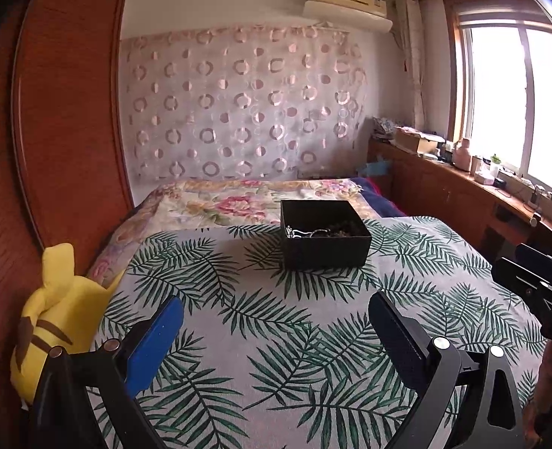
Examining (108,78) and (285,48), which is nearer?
(108,78)

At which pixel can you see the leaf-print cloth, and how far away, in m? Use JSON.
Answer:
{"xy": [295, 335], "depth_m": 0.236}

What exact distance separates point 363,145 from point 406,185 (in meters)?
0.71

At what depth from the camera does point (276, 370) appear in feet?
0.65

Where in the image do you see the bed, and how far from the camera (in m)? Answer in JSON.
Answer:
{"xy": [216, 202], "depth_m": 1.264}

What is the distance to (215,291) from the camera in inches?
11.66

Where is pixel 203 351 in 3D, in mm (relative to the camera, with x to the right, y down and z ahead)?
(-79, 136, 213)

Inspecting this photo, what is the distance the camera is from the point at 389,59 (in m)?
1.72

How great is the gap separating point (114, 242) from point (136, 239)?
11.2 centimetres

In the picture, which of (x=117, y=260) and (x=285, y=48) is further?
(x=285, y=48)

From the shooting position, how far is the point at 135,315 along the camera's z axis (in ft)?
0.81

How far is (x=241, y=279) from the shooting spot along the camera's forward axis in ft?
1.04

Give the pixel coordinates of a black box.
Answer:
[323,234]

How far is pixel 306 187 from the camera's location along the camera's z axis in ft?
4.74

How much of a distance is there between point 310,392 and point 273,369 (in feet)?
0.15

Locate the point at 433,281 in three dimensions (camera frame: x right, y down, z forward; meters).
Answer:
(0.251, 0.089, 0.298)

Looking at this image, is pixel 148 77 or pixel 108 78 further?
pixel 148 77

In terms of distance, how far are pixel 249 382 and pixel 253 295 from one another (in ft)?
0.41

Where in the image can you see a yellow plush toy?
[54,308]

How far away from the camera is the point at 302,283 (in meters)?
0.31

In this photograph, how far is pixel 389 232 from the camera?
16.89 inches
